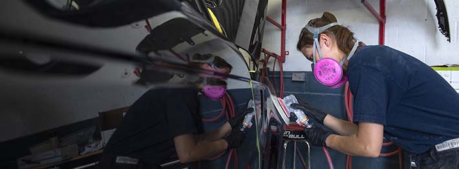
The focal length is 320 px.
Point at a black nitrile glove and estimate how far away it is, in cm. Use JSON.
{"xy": [309, 110], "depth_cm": 145.9}
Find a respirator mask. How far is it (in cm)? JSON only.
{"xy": [328, 65], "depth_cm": 112.4}
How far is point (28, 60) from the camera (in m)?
0.328
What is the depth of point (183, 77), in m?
0.440
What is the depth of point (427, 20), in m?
1.541
